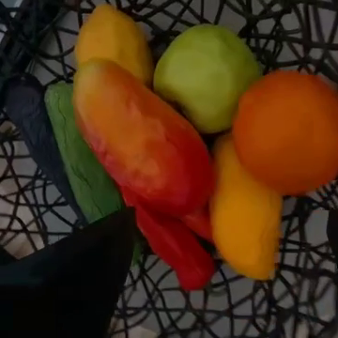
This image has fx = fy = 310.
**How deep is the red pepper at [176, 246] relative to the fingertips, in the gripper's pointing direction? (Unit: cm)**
10.7

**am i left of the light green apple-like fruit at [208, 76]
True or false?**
false

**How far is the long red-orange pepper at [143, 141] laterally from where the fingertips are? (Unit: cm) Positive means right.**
-5.2

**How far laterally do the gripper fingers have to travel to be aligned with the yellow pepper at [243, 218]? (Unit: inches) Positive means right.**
0.5

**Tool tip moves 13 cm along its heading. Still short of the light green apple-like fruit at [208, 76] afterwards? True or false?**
false

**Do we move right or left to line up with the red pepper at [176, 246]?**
left

